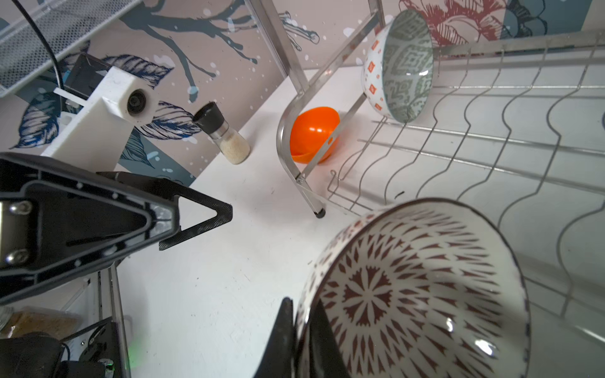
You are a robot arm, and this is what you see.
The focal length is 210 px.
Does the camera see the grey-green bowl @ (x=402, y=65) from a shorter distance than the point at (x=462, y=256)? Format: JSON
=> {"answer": false}
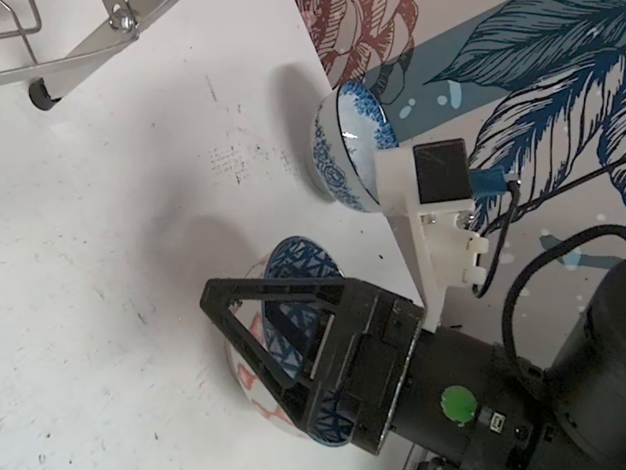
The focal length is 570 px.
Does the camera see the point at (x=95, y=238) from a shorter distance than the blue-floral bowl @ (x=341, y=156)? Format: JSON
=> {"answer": true}
